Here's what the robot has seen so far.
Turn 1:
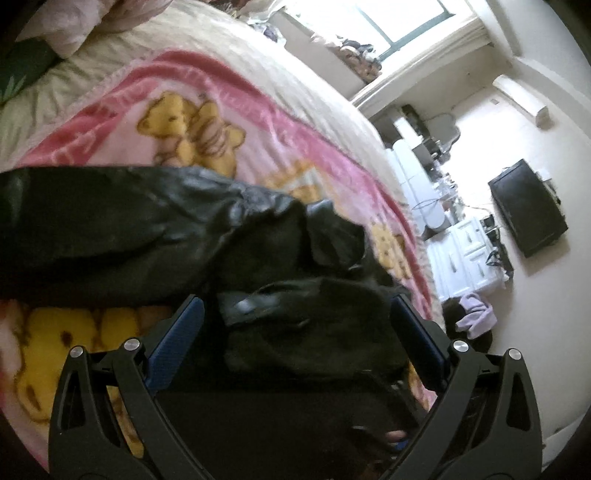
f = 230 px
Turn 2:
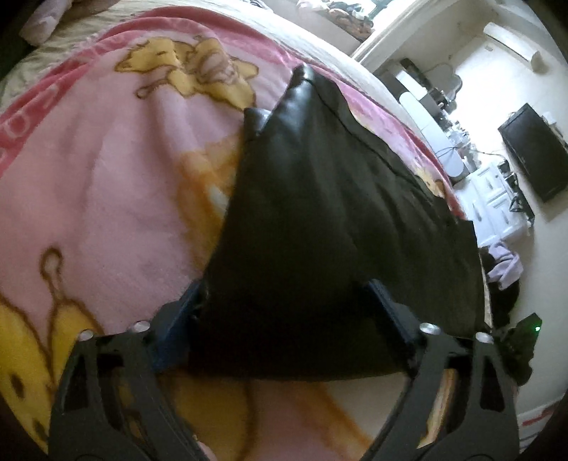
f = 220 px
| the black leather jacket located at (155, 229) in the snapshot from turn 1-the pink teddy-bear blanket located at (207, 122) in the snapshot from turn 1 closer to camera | The black leather jacket |
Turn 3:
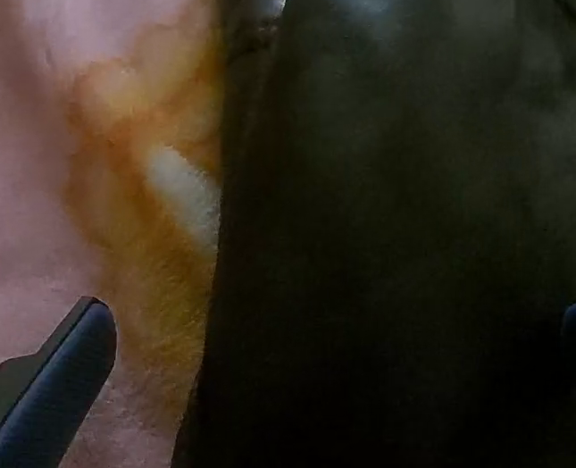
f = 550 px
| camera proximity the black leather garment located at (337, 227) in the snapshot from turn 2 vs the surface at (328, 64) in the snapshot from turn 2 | The black leather garment located at (337, 227) in the snapshot from turn 2 |
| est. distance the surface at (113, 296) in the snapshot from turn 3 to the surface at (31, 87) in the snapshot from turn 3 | 6.3 centimetres |
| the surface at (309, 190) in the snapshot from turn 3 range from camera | 11.0 centimetres |
